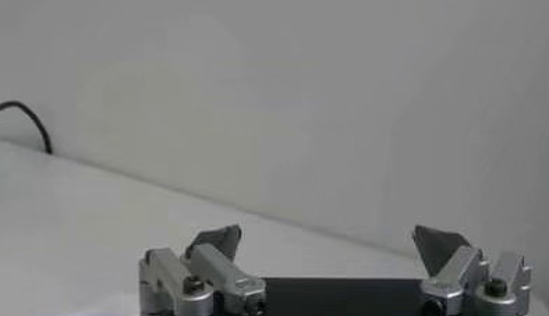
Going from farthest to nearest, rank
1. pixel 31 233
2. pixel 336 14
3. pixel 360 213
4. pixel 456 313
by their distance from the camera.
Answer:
pixel 360 213 → pixel 336 14 → pixel 31 233 → pixel 456 313

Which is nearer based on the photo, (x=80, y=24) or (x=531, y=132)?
(x=531, y=132)

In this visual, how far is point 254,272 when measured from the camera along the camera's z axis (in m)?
0.438

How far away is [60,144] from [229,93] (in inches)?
9.51

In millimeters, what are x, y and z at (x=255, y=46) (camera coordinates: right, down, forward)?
(-21, -128, 521)

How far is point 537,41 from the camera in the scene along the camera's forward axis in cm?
44.2

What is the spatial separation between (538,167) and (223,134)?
357 mm

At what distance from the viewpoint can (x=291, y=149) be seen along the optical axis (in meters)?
0.537

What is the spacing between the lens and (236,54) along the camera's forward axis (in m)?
0.529

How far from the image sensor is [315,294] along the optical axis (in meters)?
0.159

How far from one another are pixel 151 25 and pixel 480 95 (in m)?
0.385

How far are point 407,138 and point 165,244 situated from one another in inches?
10.95

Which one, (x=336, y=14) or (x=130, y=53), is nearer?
(x=336, y=14)

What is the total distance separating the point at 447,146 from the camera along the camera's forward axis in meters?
0.492

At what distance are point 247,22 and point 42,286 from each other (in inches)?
12.89

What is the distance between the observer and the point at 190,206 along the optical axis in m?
0.544

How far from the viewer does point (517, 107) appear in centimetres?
46.3

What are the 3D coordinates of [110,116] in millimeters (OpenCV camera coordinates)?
(-204, -53, 585)

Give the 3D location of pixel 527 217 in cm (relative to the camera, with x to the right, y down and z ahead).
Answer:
(28.1, 6.7, 49.0)

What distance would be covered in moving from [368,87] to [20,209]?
37.6 centimetres

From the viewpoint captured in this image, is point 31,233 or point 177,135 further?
point 177,135

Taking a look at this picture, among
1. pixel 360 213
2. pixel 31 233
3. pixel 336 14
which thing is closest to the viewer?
pixel 31 233

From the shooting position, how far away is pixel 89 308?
35.2 centimetres
